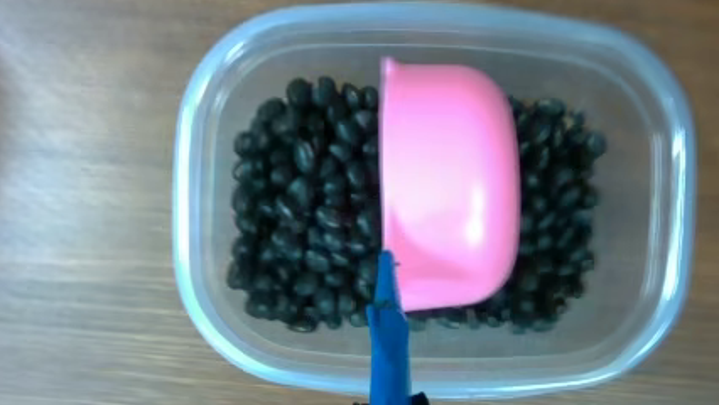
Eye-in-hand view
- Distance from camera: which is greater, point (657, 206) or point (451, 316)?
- Point (451, 316)
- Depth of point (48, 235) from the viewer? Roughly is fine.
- 24 cm
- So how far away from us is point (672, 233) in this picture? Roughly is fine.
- 17 cm
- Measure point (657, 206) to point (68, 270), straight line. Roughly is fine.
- 23 cm
